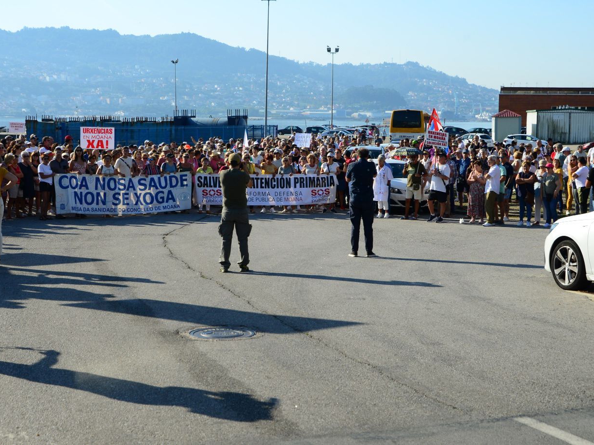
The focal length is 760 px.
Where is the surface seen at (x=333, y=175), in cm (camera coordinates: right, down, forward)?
(105, -136, 2191)

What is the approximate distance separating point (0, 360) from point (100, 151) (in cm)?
1903

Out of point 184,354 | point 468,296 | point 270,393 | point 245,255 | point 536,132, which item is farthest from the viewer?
point 536,132

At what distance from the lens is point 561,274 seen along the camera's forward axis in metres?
10.7

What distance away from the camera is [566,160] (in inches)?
804

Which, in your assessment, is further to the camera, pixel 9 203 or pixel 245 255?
pixel 9 203

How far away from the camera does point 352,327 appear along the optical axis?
8.36m

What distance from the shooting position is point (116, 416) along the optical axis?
560cm

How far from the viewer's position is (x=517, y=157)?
24633 mm

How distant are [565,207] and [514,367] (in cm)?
1614

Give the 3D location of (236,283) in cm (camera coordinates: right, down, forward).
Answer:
(-88, 88, 1100)

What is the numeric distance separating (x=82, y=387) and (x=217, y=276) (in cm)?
527

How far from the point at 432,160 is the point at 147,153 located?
8.09 m

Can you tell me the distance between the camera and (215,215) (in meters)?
20.4

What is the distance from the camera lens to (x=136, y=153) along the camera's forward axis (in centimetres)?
2105

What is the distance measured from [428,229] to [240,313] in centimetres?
932

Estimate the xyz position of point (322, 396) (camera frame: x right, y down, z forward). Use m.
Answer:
(0.20, 1.39, 6.04)

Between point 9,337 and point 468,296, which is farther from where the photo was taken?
point 468,296

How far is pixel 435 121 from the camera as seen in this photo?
25.4 metres

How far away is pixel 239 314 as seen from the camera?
901 cm

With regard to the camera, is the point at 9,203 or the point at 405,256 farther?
the point at 9,203

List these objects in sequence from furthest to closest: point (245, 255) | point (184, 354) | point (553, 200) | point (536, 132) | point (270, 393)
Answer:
point (536, 132)
point (553, 200)
point (245, 255)
point (184, 354)
point (270, 393)

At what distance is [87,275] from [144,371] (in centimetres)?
533
